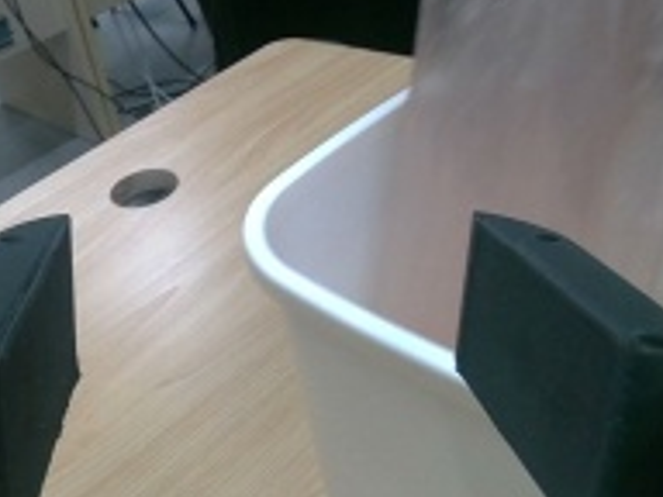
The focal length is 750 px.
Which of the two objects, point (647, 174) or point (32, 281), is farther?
point (647, 174)

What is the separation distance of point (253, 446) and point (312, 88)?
0.357 metres

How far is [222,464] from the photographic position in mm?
328

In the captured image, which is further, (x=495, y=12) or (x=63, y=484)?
(x=63, y=484)

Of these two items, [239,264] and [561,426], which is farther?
[239,264]

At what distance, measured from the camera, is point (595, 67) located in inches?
7.70

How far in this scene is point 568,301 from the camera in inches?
3.35

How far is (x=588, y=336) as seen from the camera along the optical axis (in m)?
0.081

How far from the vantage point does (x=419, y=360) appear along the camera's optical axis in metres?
0.156

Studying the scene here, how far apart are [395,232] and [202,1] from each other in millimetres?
1442

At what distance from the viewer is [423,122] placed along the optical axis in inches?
8.89

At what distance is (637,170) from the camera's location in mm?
198

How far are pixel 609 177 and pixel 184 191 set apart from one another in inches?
13.84

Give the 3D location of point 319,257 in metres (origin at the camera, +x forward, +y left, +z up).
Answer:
(0.227, 0.005, -0.002)

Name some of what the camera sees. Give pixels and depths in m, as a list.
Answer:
- hanging bag (568,74): 0.200 m

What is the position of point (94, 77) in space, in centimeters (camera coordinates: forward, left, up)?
(172.1, 56.8, 41.1)

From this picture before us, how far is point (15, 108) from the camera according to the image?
2.061 meters

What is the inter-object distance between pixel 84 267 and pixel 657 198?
34.4 centimetres
